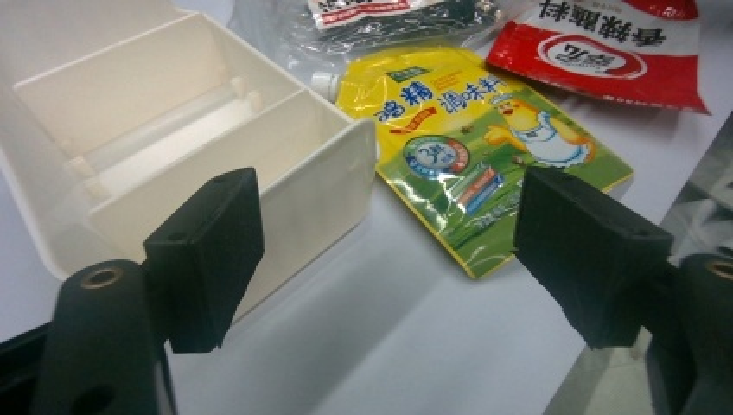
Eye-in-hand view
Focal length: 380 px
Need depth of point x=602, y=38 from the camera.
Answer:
0.332 m
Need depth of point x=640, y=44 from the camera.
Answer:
0.329 m
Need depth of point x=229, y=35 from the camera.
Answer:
0.267 m
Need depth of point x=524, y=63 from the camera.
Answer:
0.304 m
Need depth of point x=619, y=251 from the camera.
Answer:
0.071 m
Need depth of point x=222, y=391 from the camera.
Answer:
0.177 m
